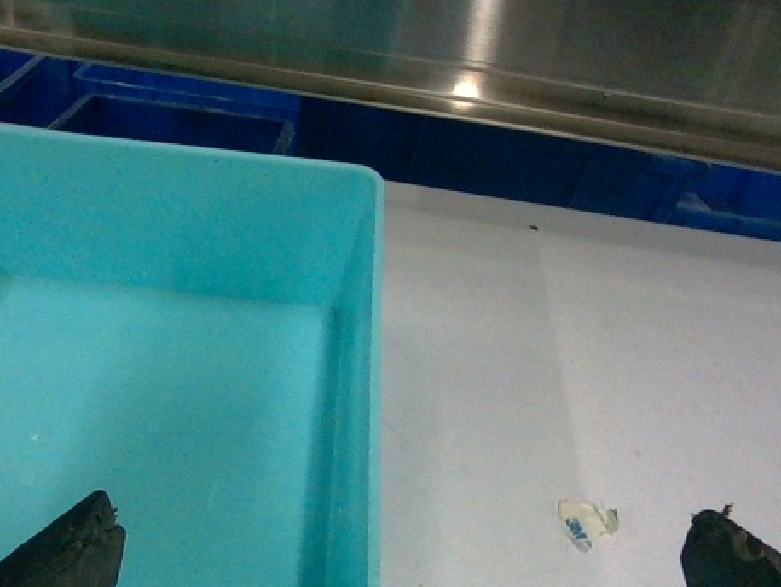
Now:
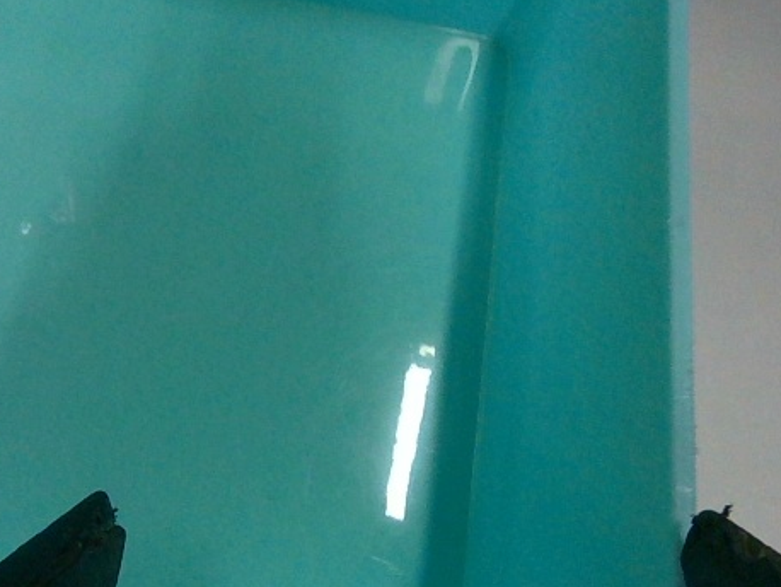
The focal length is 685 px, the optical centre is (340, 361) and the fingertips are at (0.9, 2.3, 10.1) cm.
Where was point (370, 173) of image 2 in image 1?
[260, 391]
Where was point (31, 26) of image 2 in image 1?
[42, 322]
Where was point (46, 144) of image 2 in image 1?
[51, 389]
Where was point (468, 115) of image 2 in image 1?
[317, 352]
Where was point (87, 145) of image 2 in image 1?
[79, 390]
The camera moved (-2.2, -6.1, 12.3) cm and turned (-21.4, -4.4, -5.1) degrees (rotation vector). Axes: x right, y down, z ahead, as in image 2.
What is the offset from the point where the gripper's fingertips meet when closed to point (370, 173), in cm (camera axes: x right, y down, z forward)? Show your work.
Same point in image 1: (260, 391)
Lens distortion: small
Without the rotation = (260, 391) rotated by (21.4, 4.4, 5.1) degrees = (320, 122)
Shift in y = 122 - 173 = -51 px
Pixels from centre = 122 - 361 = -239 px
Depth = (focal length * move down - pixels from centre * move ahead) / shift = (685 * (-6.1) - (-239) * 12.3) / (-51) = (-4178.5 - (-2939.7)) / (-51) = -1238.8 / (-51) = 24.3 cm
Right of the camera = (x - centre x) * depth / focal length = (370 - 340) * 24.3 / 685 = 1.1 cm
Down from the camera = (y - centre y) * depth / focal length = (173 - 361) * 24.3 / 685 = -6.7 cm
Offset = (right, down, depth) - fingertips = (1.1, -6.7, 24.3) - (0.9, 2.3, 10.1) = (0.2, -9.0, 14.2) cm
Between the fingers? no
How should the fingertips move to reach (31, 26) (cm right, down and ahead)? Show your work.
Same point in image 1: (42, 322)
Lens distortion: small
Without the rotation = (42, 322) rotated by (21.4, 4.4, 5.1) degrees = (93, 25)
Shift in x = 93 - 31 = 62 px
Pixels from centre = 93 - 340 = -247 px
Depth = (focal length * move right - pixels from centre * move ahead) / shift = (685 * (-2.2) - (-247) * 12.3) / 62 = (-1507 - (-3038.1)) / 62 = 1531.1 / 62 = 24.7 cm
Right of the camera = (x - centre x) * depth / focal length = (31 - 340) * 24.7 / 685 = -11.1 cm
Down from the camera = (y - centre y) * depth / focal length = (26 - 361) * 24.7 / 685 = -12.1 cm
Offset = (right, down, depth) - fingertips = (-11.1, -12.1, 24.7) - (0.9, 2.3, 10.1) = (-12.0, -14.4, 14.6) cm
Between the fingers? no
